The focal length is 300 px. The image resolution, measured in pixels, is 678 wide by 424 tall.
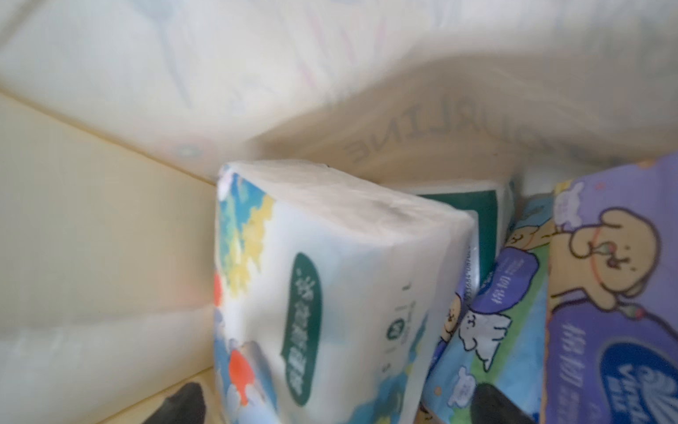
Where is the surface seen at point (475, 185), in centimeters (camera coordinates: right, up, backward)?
(7.3, 1.3, -16.1)

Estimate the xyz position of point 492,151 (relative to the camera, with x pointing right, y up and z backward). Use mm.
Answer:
(89, 32, -175)

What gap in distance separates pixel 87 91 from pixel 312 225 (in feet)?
0.27

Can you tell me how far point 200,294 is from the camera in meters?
0.13

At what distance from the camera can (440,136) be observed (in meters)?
0.19

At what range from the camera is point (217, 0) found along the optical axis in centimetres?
9.3

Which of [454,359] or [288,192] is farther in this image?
[454,359]

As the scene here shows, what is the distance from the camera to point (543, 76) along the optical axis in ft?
0.40

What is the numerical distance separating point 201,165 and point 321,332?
10.2cm

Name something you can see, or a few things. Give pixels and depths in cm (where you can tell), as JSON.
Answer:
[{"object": "green-white pack", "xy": [477, 210]}, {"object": "elephant pack", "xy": [324, 309], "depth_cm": 7.7}, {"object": "purple pack", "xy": [655, 326], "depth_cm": 7.9}]

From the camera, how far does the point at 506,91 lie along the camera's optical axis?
139mm

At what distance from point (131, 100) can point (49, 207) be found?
0.04m

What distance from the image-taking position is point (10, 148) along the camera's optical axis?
0.08 metres

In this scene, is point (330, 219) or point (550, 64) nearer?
point (330, 219)

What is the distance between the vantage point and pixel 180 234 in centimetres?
13.1

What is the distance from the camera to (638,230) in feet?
0.29

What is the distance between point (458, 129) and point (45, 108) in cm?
18.4

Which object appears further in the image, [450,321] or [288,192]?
[450,321]
